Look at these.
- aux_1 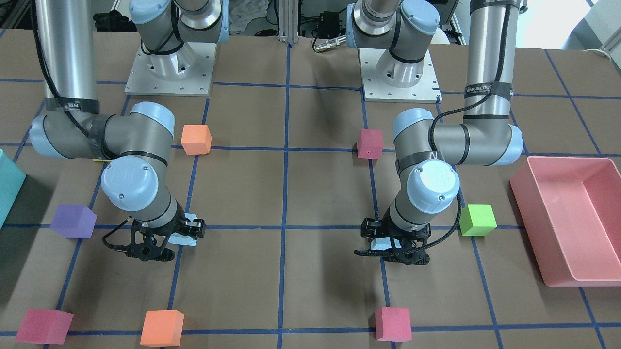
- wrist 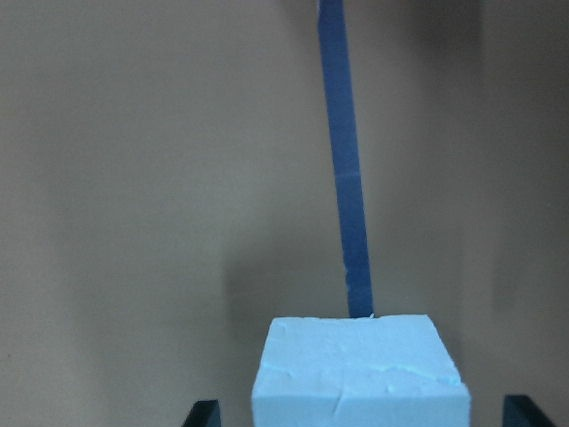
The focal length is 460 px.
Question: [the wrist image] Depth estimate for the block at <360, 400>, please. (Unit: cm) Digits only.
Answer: 12.8

